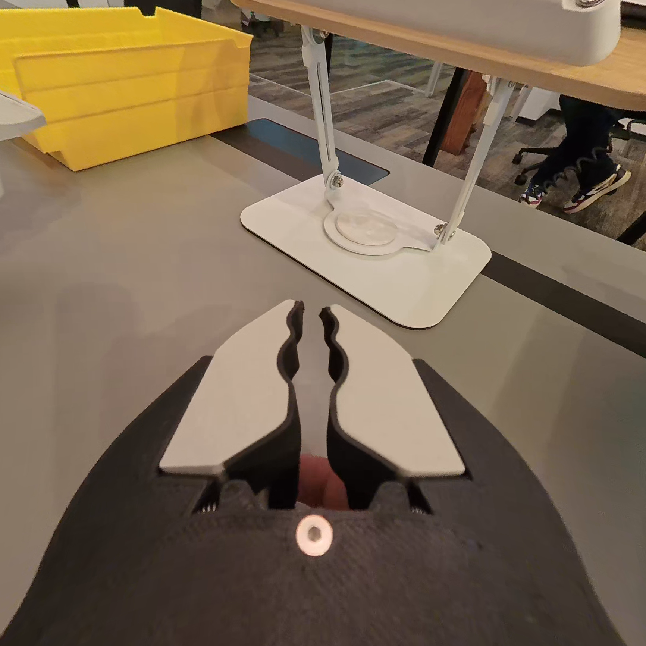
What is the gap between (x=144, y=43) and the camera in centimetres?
47.4

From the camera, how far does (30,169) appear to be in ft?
1.083

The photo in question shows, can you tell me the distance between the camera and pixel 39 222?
27.3 cm

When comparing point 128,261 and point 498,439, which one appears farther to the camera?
point 128,261

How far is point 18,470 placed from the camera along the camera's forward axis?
0.145 metres

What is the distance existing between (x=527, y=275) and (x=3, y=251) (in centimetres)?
47.1

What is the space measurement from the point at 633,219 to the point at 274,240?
2.697 m

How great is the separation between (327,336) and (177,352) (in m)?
0.129

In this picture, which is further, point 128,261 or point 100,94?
point 100,94

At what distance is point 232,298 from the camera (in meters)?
0.239

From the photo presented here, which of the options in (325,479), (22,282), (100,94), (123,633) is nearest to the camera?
(123,633)

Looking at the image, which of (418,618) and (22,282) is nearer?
(418,618)

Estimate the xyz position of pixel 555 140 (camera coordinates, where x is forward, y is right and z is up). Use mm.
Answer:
(2846, 2101, 1655)

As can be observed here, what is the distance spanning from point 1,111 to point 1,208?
0.165 meters

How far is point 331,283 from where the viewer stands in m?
0.264

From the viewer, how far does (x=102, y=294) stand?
22.7cm

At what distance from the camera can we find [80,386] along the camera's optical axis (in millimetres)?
178

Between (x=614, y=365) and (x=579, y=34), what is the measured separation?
0.221 m

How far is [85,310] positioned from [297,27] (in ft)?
21.018

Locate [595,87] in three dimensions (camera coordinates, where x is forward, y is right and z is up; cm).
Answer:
(13.6, 11.6, 10.1)

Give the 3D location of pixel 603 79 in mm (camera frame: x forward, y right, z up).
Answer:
(133, 118, 102)

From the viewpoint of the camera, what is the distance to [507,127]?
2964mm

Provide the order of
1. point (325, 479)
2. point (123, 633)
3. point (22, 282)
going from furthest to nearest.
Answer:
point (22, 282) → point (325, 479) → point (123, 633)
